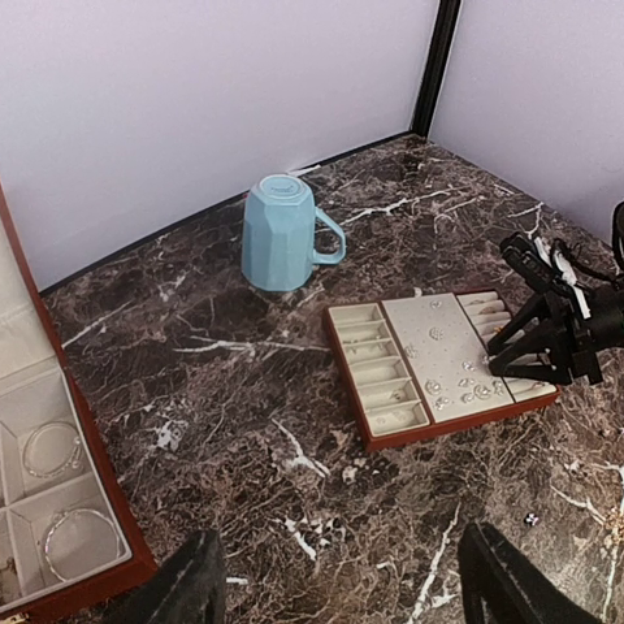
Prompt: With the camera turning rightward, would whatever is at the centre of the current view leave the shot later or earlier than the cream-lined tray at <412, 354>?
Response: earlier

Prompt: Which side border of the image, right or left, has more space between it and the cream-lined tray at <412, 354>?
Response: left

